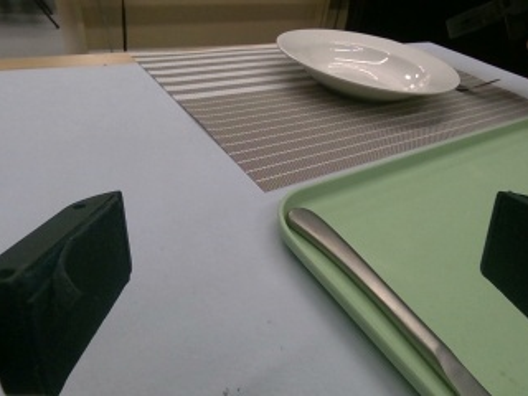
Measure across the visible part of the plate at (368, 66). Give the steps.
True span ≈ 19.4 cm
Opposite edges: (282, 50), (458, 85)
Span in the image = √((458 − 282)² + (85 − 50)²) = 179 px
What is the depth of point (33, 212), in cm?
20.4
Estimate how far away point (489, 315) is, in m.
0.184
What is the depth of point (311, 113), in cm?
35.5
